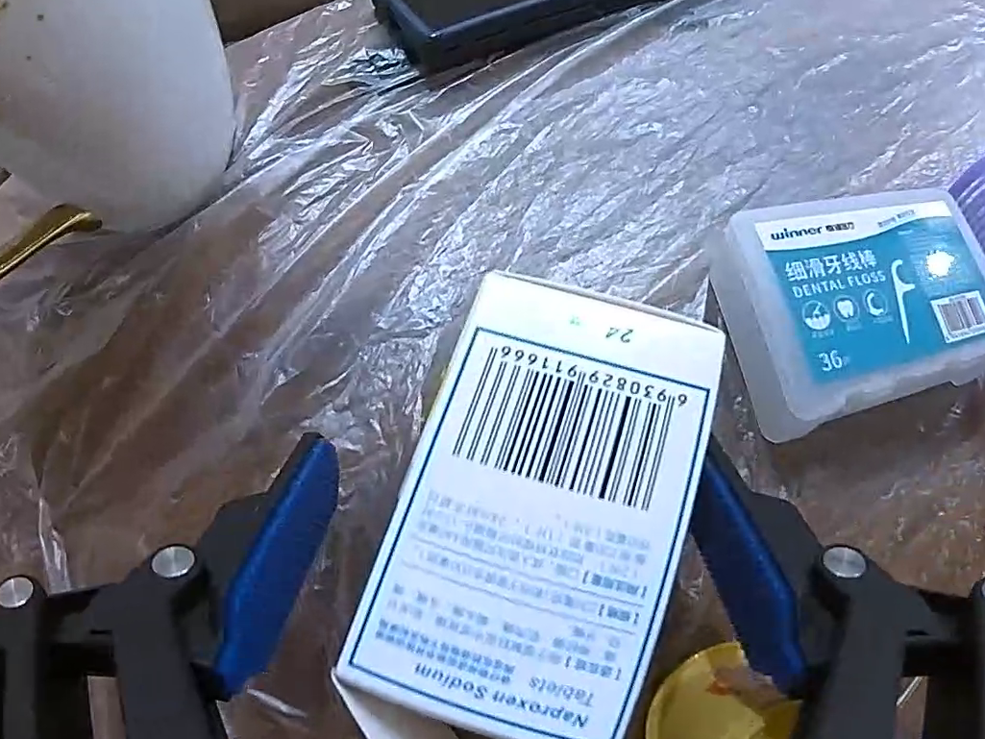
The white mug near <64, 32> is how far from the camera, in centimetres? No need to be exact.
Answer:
10
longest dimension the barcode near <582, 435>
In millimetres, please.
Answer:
26
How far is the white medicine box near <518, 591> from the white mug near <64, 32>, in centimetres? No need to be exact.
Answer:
14
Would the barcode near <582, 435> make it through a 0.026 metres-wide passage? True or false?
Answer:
True.
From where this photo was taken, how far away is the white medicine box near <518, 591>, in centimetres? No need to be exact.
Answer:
6
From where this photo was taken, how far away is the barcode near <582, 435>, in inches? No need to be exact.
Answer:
3
